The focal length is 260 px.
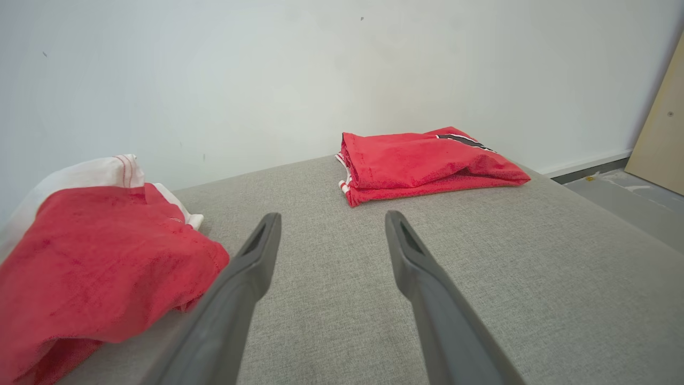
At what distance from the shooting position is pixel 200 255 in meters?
0.204

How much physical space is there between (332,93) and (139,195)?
43.4 cm

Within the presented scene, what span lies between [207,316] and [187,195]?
0.383 m

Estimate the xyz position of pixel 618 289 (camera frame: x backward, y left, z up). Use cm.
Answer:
(-17.4, -19.6, -5.5)

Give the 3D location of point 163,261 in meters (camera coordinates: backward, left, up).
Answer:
(-0.181, 0.125, -0.035)

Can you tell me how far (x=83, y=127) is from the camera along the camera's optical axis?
0.486 m

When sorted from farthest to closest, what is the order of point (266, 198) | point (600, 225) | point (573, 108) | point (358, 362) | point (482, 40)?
point (573, 108), point (482, 40), point (266, 198), point (600, 225), point (358, 362)

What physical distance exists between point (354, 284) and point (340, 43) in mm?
493

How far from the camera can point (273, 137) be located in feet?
1.872

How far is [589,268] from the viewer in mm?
192

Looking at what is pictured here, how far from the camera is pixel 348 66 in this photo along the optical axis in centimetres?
53.2

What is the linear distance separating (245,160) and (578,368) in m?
0.600

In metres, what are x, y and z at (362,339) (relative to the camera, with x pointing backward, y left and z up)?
(-0.174, -0.014, -0.085)

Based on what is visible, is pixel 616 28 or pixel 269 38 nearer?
pixel 269 38

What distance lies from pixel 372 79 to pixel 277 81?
199 millimetres

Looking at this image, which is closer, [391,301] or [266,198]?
[391,301]

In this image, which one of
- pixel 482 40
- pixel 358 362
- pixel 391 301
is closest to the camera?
pixel 358 362

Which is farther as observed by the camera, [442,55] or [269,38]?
[442,55]

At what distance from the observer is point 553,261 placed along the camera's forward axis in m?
0.202

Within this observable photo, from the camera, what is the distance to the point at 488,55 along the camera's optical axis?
22.60 inches

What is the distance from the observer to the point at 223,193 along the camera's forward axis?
1.211 feet

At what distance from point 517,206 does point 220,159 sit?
55.2cm

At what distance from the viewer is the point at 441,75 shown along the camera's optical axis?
0.575m
